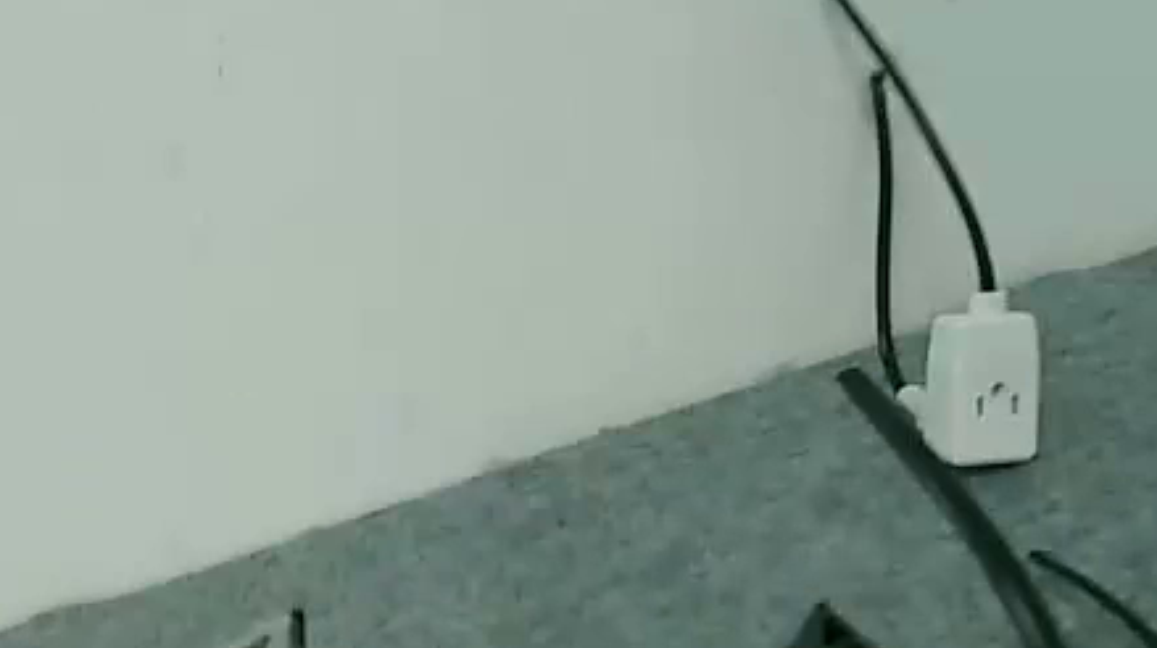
The depth of the plug seen at 976,406 is 39.6 centimetres.
Lengthwise, the plug seen at 976,406 comes in at around 5.3 centimetres.
